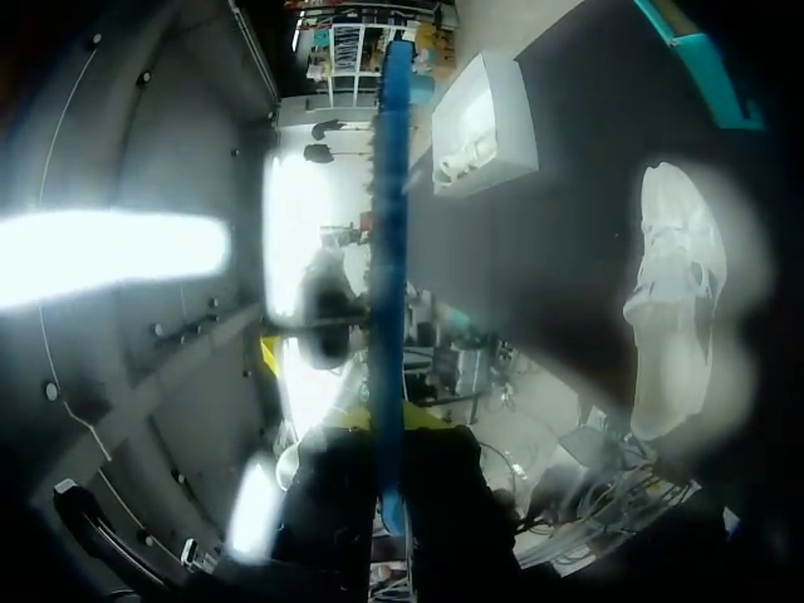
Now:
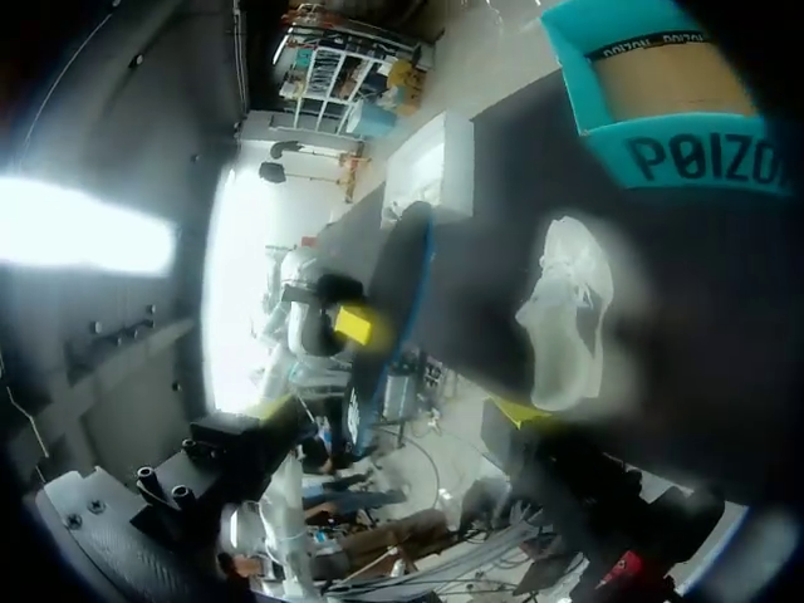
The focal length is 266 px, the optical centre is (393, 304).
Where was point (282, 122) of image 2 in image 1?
[317, 104]
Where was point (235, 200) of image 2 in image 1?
[285, 186]
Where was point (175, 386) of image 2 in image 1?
[245, 373]
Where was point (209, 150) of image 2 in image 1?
[248, 143]
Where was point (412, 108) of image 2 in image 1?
[448, 69]
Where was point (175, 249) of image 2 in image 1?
[229, 243]
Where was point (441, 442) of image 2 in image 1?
[514, 419]
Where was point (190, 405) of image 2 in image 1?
[262, 388]
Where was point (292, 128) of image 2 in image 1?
[329, 108]
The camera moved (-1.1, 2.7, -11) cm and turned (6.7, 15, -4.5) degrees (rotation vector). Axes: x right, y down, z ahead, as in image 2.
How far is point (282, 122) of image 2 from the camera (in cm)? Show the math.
In image 1: (317, 104)
Lens distortion: too large to triangulate
Estimated depth ≈ 400.4 cm
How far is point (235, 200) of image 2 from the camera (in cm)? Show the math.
In image 1: (285, 186)
Lens distortion: too large to triangulate
Estimated depth ≈ 398.7 cm
